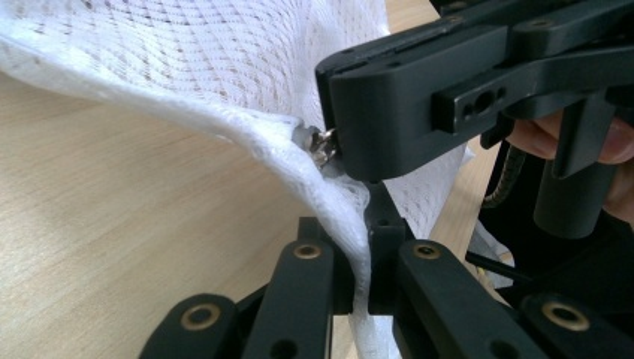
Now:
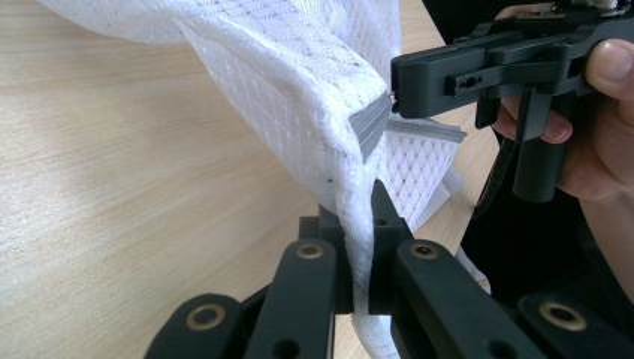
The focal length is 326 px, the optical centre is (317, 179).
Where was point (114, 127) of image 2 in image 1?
[72, 161]
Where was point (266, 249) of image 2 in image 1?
[259, 268]
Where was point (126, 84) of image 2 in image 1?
[82, 110]
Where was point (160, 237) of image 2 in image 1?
[136, 274]
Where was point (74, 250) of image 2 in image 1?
[34, 305]
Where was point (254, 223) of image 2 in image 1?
[243, 242]
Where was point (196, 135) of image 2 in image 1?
[168, 155]
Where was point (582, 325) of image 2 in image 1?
on the gripper
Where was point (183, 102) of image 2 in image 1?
[150, 121]
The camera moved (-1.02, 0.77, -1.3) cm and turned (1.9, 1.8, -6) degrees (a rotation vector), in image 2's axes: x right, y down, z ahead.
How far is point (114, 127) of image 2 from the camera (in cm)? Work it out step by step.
Same point in image 1: (72, 161)
Lens distortion: small
Corrected for the turn = (72, 161) rotated by (-1.9, -1.8, 6) degrees = (59, 145)
Shift in x = 59 − 114 = -55 px
Pixels from centre = 59 − 317 = -258 px
Depth = (focal length × move right − pixels from centre × move ahead) / shift = (326 × (-1.02) − (-258) × (-1.3)) / (-55) = (-332.52 − 335.4) / (-55) = -667.92 / (-55) = 12.1 cm
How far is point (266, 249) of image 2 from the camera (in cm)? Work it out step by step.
Same point in image 1: (259, 268)
Lens distortion: small
Corrected for the turn = (259, 268) rotated by (-1.9, -1.8, 6) degrees = (238, 273)
Shift in x = 238 − 266 = -28 px
Pixels from centre = 238 − 317 = -79 px
Depth = (focal length × move right − pixels from centre × move ahead) / shift = (326 × (-1.02) − (-79) × (-1.3)) / (-28) = (-332.52 − 102.7) / (-28) = -435.22 / (-28) = 15.5 cm
